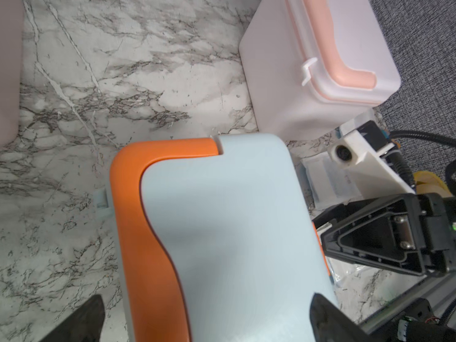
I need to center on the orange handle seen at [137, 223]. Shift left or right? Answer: left
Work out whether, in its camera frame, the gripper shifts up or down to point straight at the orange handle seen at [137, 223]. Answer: up
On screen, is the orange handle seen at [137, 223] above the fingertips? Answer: yes
